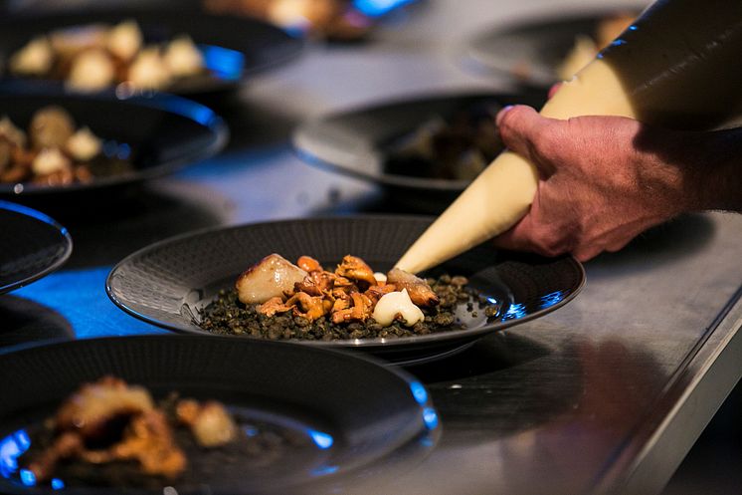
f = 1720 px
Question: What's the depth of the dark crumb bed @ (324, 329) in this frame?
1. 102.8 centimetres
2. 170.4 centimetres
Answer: 1

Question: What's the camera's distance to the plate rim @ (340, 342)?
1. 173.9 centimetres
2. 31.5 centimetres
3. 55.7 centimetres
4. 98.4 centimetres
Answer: 4

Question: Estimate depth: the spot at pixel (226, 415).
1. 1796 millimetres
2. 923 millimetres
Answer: 2

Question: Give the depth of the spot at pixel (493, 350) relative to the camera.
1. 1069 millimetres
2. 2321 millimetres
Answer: 1

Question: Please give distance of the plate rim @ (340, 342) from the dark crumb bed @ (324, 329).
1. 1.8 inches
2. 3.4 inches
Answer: 1

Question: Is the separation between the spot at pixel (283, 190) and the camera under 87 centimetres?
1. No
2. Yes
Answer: 1

